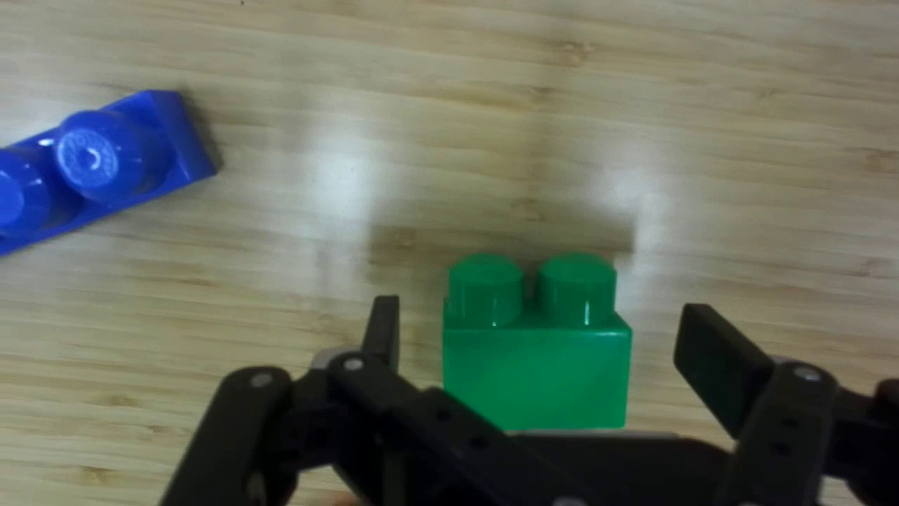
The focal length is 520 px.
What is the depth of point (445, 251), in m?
0.208
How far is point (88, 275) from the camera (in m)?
0.206
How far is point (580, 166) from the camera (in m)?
0.200
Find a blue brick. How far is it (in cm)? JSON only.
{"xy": [112, 158], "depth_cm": 15.4}
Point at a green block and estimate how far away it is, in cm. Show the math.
Location: (538, 380)
Edge pixels: (441, 342), (631, 341)
Apparent size = √((631 - 441)² + (342 - 341)²) = 190 px
Actual size ≈ 6.6 cm
Depth = focal length × actual size / apparent size = 520 × 6.6 / 190 = 18.1 cm
